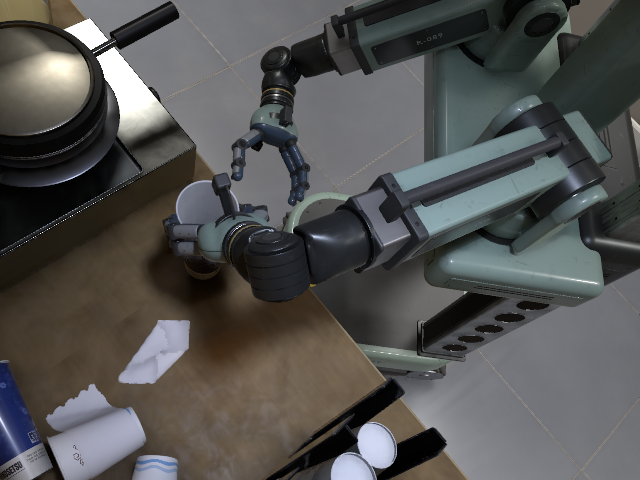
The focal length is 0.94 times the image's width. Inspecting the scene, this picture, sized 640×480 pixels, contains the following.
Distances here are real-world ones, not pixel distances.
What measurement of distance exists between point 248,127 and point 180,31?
46.4 cm

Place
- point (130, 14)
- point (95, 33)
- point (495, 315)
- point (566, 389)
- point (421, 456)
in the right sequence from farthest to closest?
point (130, 14)
point (566, 389)
point (495, 315)
point (95, 33)
point (421, 456)

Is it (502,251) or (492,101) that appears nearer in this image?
(502,251)

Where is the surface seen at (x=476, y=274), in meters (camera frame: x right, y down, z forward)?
(0.236, 0.052, 0.913)

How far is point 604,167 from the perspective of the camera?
103.0cm

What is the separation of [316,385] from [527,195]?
0.444 m

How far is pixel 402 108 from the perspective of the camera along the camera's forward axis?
232.1 cm

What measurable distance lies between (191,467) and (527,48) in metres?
0.848

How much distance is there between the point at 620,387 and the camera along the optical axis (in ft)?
6.750

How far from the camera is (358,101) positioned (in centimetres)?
228.7

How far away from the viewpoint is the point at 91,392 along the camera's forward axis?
0.889 metres

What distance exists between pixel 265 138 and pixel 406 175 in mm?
420

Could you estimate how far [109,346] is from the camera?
0.920 m

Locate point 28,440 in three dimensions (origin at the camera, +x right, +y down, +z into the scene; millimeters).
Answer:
(-382, 263, 796)

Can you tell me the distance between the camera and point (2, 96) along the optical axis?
77.9 cm

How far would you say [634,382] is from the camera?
2.077 meters

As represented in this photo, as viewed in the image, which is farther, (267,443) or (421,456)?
(267,443)

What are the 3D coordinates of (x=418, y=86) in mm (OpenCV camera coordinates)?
(387, -603, 2382)

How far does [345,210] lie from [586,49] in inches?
19.55

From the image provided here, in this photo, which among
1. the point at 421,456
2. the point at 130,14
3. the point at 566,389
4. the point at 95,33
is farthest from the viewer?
the point at 130,14

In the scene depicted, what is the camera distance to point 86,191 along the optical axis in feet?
2.914

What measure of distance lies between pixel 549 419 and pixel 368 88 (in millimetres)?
1335

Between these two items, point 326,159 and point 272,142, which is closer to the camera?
point 272,142
